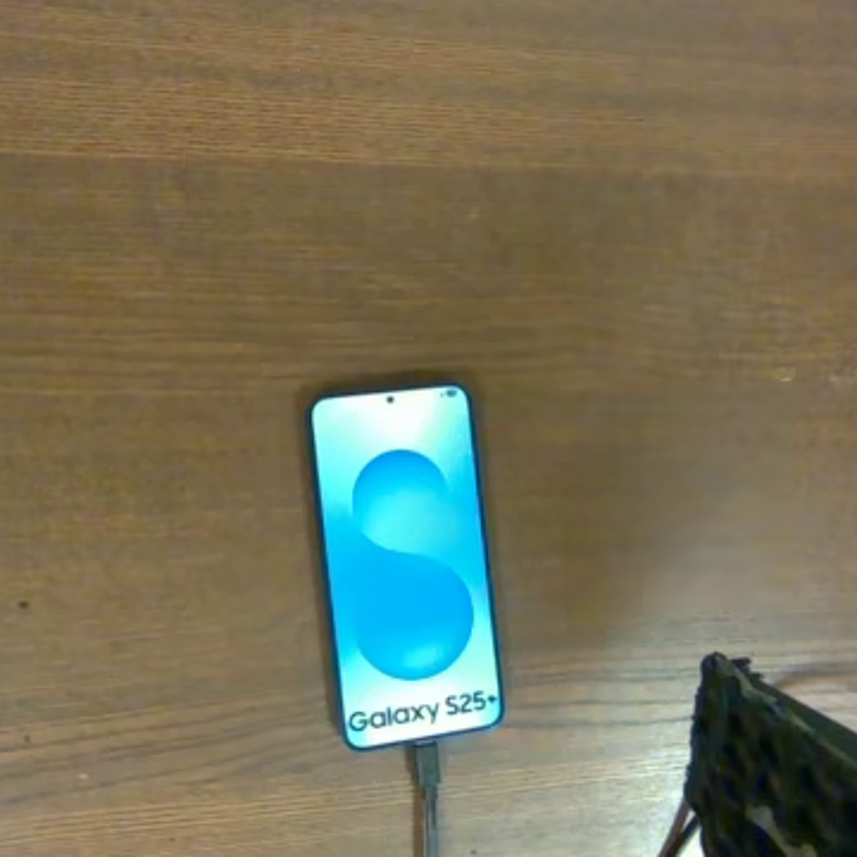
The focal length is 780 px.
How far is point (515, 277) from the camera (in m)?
0.37
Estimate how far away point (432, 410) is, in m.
0.35
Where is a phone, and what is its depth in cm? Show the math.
Position in the image: (393, 436)
Edge pixels: (387, 391), (425, 739)
Apparent span = √((425 - 387)² + (739 - 391)²) = 350 px
Real span ≈ 15.7 cm
Distance from the camera = focal length · real span / apparent span = 780 · 15.7 / 350 = 35.0 cm
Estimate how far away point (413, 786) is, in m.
0.35
